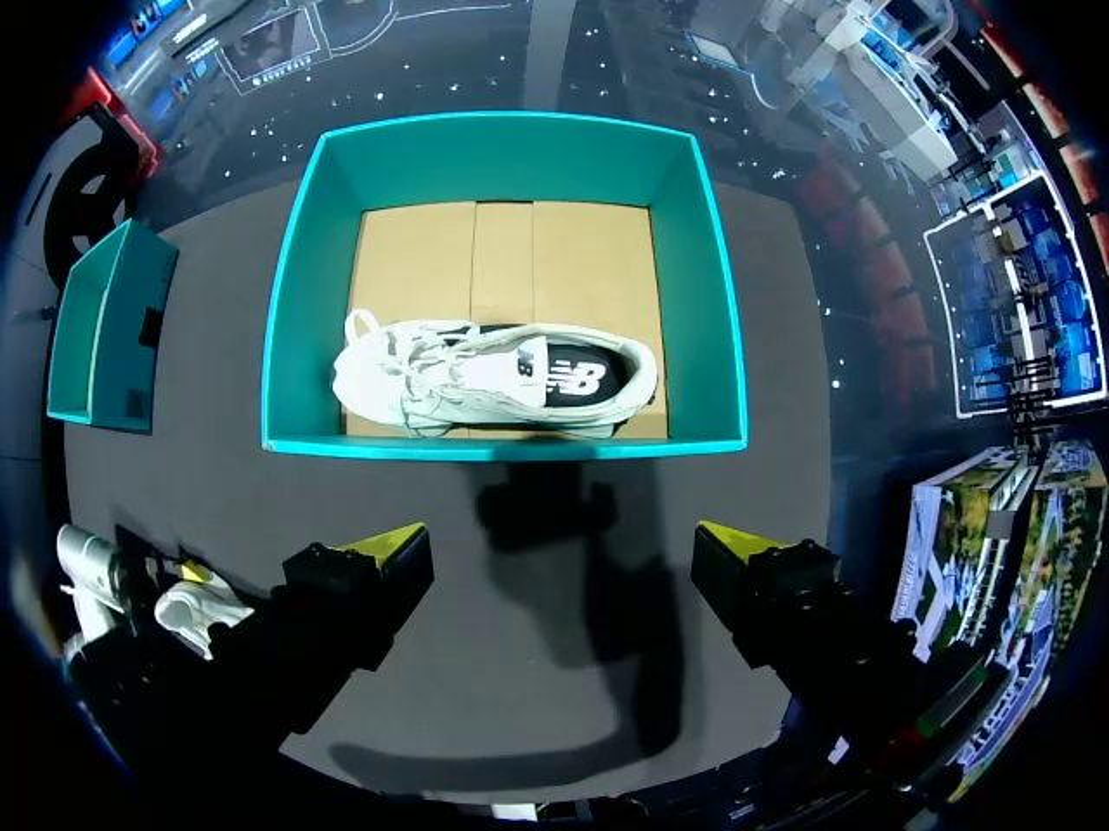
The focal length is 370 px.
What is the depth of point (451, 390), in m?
0.26
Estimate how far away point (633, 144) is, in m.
0.30
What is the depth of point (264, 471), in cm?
32.3
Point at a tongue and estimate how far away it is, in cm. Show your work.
Position in the image: (513, 371)
Opposite edges: (460, 371), (546, 371)
Apparent span = 546 - 460 = 86 px
Real span ≈ 6.5 cm
Depth = focal length · real span / apparent span = 370 · 6.5 / 86 = 28.0 cm
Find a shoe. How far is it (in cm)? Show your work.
Position in the image: (418, 376)
Opposite edges: (491, 426), (498, 328)
Apparent span = √((498 - 491)² + (426 - 328)²) = 98 px
Real span ≈ 7.4 cm
Depth = focal length · real span / apparent span = 370 · 7.4 / 98 = 27.9 cm
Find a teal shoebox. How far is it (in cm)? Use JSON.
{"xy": [456, 156], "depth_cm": 30.2}
